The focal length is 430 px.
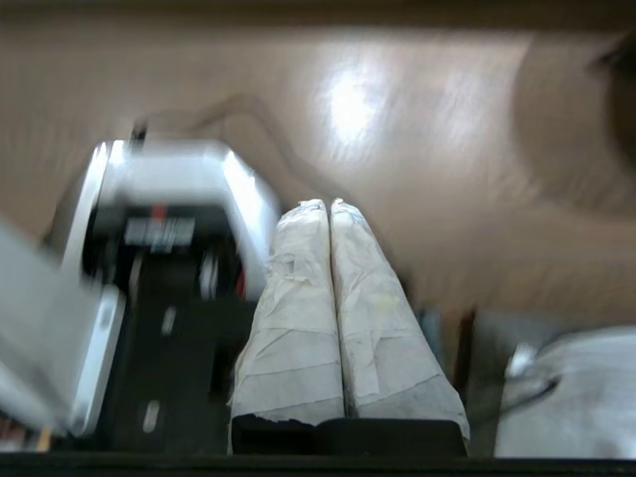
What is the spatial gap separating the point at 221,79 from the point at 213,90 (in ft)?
0.106

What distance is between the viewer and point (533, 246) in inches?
39.97

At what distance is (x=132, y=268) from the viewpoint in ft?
2.761

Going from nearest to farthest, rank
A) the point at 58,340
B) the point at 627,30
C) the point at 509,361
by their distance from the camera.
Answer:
the point at 58,340 → the point at 509,361 → the point at 627,30

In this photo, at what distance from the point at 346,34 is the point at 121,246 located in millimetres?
679

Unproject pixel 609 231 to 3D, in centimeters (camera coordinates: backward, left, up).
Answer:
(-100.8, -66.3, 1.6)

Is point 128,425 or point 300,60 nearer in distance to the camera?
point 128,425

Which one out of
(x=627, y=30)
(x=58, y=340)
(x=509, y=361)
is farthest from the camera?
(x=627, y=30)

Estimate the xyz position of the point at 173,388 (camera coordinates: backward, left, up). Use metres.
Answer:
(-0.379, 0.132, -0.137)

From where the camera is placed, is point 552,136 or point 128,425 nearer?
point 128,425

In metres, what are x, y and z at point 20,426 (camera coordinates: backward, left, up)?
(-0.362, 0.268, -0.170)

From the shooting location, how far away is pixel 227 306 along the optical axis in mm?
418

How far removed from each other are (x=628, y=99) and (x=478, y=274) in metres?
0.496

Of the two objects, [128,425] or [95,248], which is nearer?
[128,425]

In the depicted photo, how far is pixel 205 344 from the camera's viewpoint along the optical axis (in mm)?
396

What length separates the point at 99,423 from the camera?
0.368 m

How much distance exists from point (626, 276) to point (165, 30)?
4.000 feet

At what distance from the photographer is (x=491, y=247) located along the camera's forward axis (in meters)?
1.017

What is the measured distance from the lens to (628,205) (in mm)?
1001

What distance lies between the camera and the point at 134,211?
778mm

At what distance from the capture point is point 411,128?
991 mm

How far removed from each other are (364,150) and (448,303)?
1.364 feet

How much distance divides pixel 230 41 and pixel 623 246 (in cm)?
102.2
